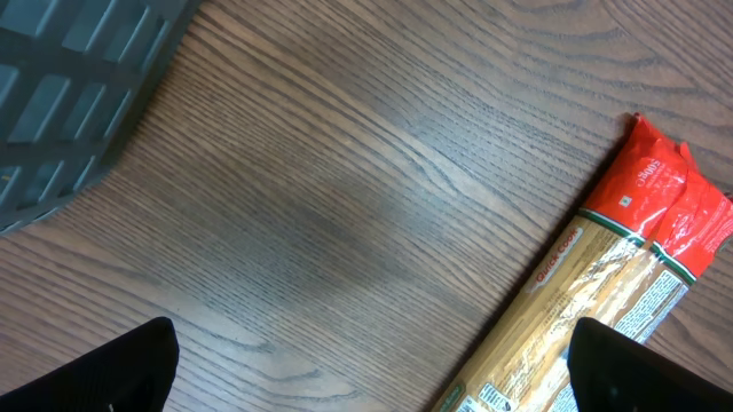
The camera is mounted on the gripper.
**Question:** Depth reading at pixel <463, 49>?
**Answer:** About 22.3 centimeters.

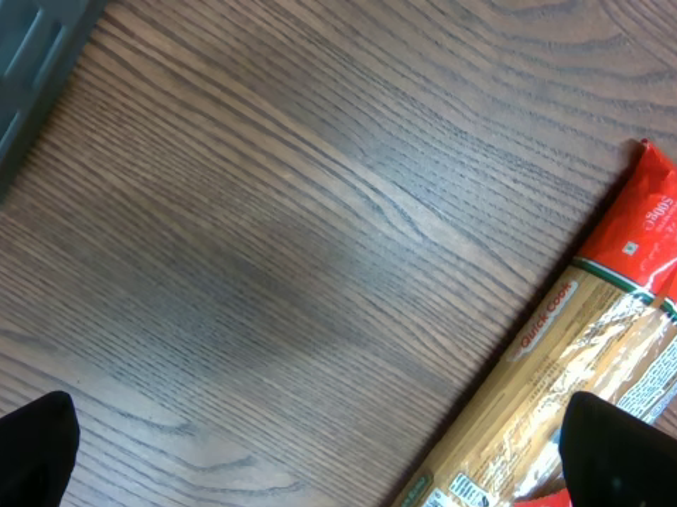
**Question:** Depth reading at pixel <265, 304>?
**Answer:** About 23.4 centimeters.

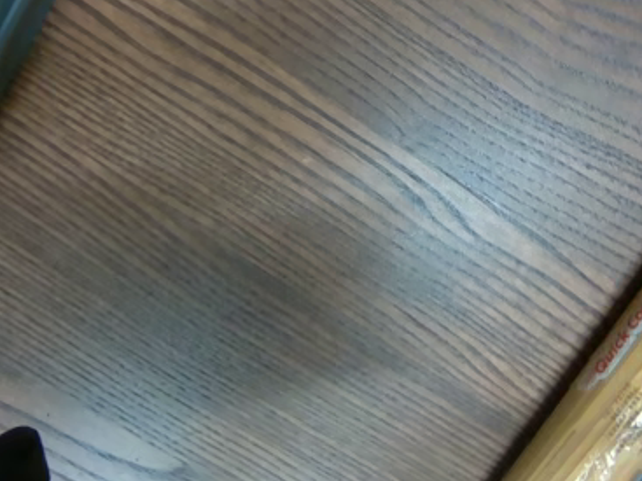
**Question:** Depth reading at pixel <249, 51>?
**Answer:** About 22.3 centimeters.

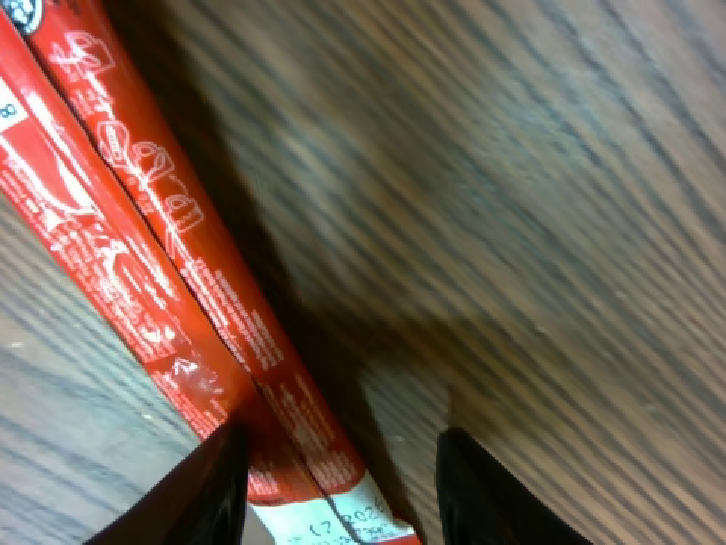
**Question:** Depth reading at pixel <415, 158>?
**Answer:** About 8.6 centimeters.

